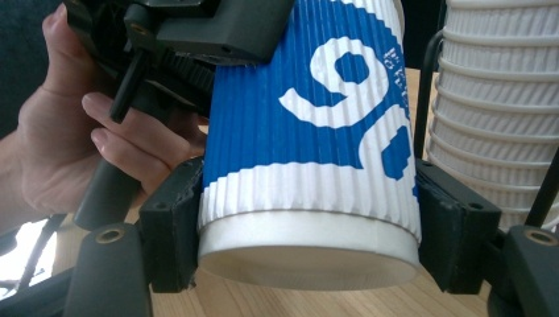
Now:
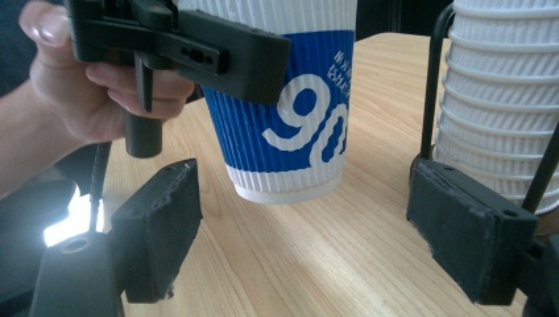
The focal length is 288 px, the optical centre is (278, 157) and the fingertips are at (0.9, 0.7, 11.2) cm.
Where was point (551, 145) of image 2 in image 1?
[549, 175]
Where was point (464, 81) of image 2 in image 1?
[456, 107]
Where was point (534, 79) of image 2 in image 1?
[531, 108]
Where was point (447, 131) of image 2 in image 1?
[438, 159]
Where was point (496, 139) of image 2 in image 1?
[491, 169]
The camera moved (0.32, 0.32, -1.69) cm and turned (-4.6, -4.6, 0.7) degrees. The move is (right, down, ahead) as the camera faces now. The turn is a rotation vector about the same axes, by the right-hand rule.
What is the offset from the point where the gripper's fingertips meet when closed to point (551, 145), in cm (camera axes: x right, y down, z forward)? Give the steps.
Same point in image 1: (549, 175)
Lens distortion: small
Without the rotation = (549, 175) rotated by (4.6, 4.6, -0.7) degrees = (596, 149)
Parallax in x = 596 - 551 = 45 px
Pixels from centre = 596 - 278 = 318 px
Depth = (focal length * move right - pixels from centre * move ahead) / parallax = (288 * 0.32 - 318 * (-1.69)) / 45 = (92.16 - (-537.42)) / 45 = 629.58 / 45 = 14.0 cm
Right of the camera = (x - centre x) * depth / focal length = (551 - 278) * 14.0 / 288 = 13.3 cm
Down from the camera = (y - centre y) * depth / focal length = (145 - 157) * 14.0 / 288 = -0.6 cm
From the fingertips = (right, down, depth) - fingertips = (13.3, -0.6, 14.0) - (0.9, 0.7, 11.2) = (12.4, -1.3, 2.8) cm
Is that point where the fingertips would close? no
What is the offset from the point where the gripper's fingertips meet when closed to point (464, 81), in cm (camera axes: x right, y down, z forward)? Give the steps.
Same point in image 1: (456, 107)
Lens distortion: small
Without the rotation = (456, 107) rotated by (4.6, 4.6, -0.7) degrees = (493, 77)
Parallax in x = 493 - 464 = 29 px
Pixels from centre = 493 - 278 = 215 px
Depth = (focal length * move right - pixels from centre * move ahead) / parallax = (288 * 0.32 - 215 * (-1.69)) / 29 = (92.16 - (-363.35)) / 29 = 455.51 / 29 = 15.7 cm
Right of the camera: about 10.3 cm
Down from the camera: about -4.2 cm
From the fingertips = (right, down, depth) - fingertips = (10.3, -4.2, 15.7) - (0.9, 0.7, 11.2) = (9.4, -4.9, 4.5) cm
Is that point where the fingertips would close? no
